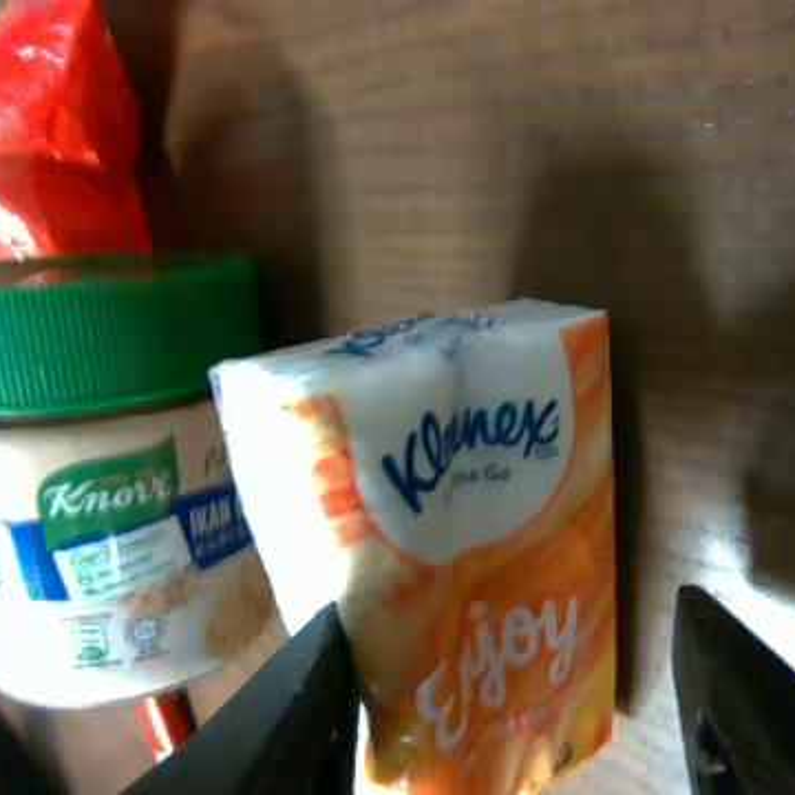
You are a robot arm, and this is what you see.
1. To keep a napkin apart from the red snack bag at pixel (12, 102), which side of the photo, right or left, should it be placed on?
Right
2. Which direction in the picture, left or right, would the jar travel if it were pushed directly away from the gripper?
Left
